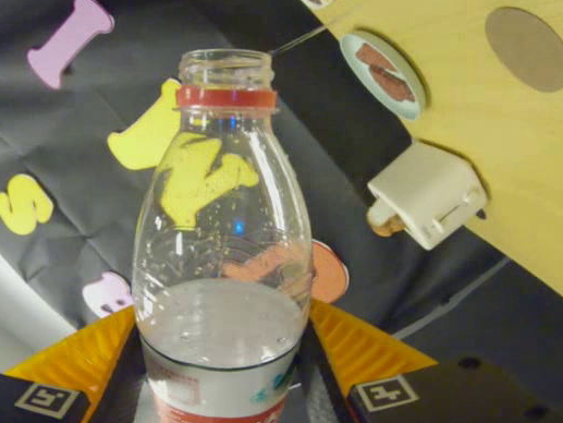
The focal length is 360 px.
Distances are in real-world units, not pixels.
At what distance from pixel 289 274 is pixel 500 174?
562mm

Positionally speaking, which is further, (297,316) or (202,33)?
(202,33)

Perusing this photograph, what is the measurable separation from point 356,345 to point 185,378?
5.4 cm

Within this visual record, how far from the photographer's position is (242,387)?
3.94 inches

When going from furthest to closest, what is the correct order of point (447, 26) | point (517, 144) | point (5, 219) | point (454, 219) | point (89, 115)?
1. point (5, 219)
2. point (89, 115)
3. point (454, 219)
4. point (517, 144)
5. point (447, 26)

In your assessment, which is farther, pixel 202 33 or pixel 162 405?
pixel 202 33

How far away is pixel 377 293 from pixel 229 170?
3.352 feet

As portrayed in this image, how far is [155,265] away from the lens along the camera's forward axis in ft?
0.306

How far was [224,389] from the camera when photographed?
0.099 m

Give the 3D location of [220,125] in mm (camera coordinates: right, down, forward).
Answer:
(-16, -25, 89)

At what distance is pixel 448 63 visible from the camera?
1.316 feet

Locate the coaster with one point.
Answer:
[527,48]

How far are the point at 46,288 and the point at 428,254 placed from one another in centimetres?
134.0

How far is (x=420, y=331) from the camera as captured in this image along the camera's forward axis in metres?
0.995

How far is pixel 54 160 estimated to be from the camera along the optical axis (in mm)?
903

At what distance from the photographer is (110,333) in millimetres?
104

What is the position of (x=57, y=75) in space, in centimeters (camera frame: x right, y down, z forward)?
(-61.2, -41.8, 77.4)

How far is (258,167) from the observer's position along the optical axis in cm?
9.3

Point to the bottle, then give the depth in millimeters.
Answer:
[222, 266], 92 millimeters
